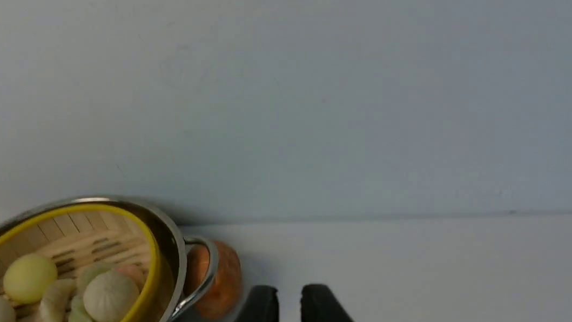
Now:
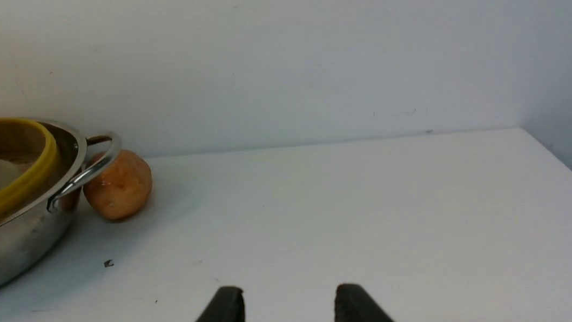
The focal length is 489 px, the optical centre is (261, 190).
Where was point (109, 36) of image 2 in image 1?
[200, 127]
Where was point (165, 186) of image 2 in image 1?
[248, 267]
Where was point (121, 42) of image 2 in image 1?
[211, 132]
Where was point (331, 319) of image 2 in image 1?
out of view
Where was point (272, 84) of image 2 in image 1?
[353, 169]
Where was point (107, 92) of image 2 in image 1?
[195, 169]
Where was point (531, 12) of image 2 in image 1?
out of view
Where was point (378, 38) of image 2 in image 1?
[465, 137]
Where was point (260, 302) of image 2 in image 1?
out of view
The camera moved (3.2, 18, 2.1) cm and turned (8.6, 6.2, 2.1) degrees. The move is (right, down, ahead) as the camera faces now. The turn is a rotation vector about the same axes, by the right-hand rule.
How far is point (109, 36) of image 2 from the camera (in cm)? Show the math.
Same point in image 1: (200, 127)
Lens distortion: small
Corrected for the turn = (200, 127) rotated by (-8.6, -6.2, -2.1) degrees = (145, 204)
Shift in y = 204 - 36 = 168 px
Pixels from centre = 204 - 190 = 14 px
Depth = (focal length × move down - pixels from centre × move ahead) / shift = (489 × 18 - 14 × 2.1) / 168 = (8802 - 29.4) / 168 = 8772.6 / 168 = 52.2 cm
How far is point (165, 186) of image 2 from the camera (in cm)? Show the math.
Same point in image 1: (248, 267)
Lens distortion: small
Corrected for the turn = (248, 267) rotated by (-8.6, -6.2, -2.1) degrees = (198, 347)
Shift in y = 347 - 186 = 161 px
Pixels from centre = 347 - 190 = 157 px
Depth = (focal length × move down - pixels from centre × move ahead) / shift = (489 × 18 - 157 × 2.1) / 161 = (8802 - 329.7) / 161 = 8472.3 / 161 = 52.6 cm
